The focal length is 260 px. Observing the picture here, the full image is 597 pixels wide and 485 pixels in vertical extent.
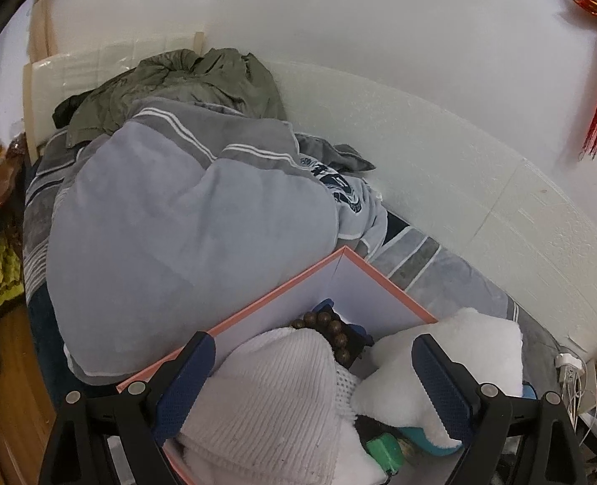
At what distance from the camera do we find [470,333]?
188 millimetres

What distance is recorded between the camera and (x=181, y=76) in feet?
2.62

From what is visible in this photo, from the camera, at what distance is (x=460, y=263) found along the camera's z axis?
1.863ft

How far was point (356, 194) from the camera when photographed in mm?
468

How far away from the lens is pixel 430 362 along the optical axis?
0.279 ft

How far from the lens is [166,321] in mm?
191

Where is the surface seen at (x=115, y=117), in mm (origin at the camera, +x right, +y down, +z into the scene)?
(-660, -462, 677)

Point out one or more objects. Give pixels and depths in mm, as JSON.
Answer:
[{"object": "white plush", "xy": [483, 348], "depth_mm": 172}, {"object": "white wall", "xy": [436, 84], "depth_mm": 488}, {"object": "grey striped duvet", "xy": [177, 214], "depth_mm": 207}, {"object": "pink box", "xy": [277, 291], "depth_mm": 264}, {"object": "green tape measure", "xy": [383, 448], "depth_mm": 215}, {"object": "white knit hat", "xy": [277, 402], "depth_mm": 188}]

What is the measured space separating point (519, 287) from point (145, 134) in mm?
852

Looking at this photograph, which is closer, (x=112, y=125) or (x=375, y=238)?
(x=375, y=238)

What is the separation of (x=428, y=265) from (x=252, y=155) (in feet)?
1.49

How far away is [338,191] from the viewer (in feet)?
1.30

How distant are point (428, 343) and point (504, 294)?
64.9 centimetres

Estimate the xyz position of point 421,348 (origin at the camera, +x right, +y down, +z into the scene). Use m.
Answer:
(0.052, 0.045, 0.095)

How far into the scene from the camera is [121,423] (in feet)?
0.15

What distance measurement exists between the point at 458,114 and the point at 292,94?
52.7 centimetres

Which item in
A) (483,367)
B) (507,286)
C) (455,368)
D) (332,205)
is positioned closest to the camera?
(455,368)

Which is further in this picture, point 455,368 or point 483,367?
point 483,367
